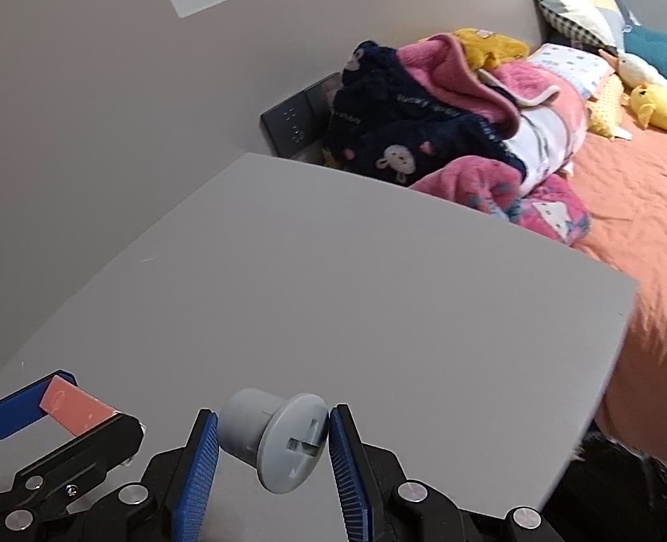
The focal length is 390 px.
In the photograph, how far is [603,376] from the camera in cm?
19.2

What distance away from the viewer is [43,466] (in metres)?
0.09

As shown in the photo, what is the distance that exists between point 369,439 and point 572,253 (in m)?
0.21

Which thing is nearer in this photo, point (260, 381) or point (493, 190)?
point (260, 381)

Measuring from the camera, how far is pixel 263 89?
509mm

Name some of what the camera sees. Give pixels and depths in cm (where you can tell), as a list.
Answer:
- table [369,309]: 27.5 cm
- small grey plastic cap [280,442]: 10.1 cm
- pink box [74,407]: 13.0 cm
- dark bag [655,531]

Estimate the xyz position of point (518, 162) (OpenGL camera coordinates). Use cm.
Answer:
(23.9, 14.4, -44.8)

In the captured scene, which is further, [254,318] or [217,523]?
[254,318]

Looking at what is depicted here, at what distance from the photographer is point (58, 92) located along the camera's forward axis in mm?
315

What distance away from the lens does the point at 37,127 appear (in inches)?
12.33

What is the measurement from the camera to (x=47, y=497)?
7.9 centimetres

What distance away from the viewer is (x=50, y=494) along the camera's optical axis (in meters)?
0.08

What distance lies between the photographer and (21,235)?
0.34 meters

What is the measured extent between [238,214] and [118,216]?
160mm

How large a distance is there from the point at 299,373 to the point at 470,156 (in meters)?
0.32

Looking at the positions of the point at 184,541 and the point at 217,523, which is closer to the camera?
the point at 184,541

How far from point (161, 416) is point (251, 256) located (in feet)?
0.54

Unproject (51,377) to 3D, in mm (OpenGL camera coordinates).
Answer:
(-136, -49, -147)
